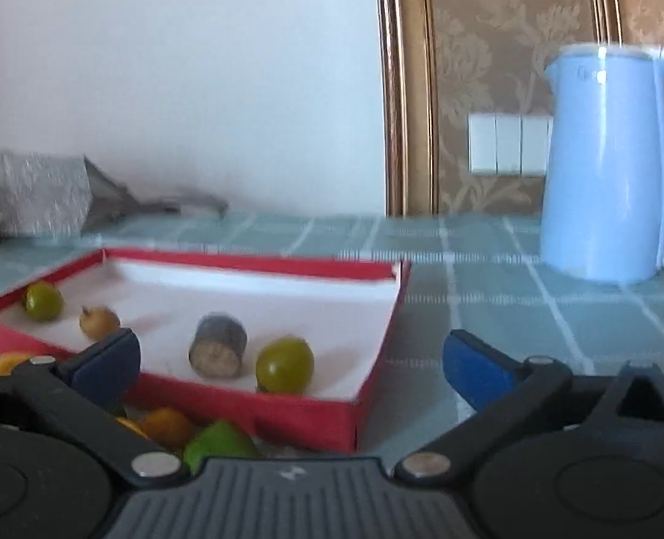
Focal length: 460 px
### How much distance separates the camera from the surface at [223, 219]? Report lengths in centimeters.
68.1

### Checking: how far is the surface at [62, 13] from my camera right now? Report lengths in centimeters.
78.7

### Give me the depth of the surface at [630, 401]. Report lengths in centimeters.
7.5

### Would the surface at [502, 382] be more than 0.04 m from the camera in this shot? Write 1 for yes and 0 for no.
1

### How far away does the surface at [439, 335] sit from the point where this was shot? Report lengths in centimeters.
34.2

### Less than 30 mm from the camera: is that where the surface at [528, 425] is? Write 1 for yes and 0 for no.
0

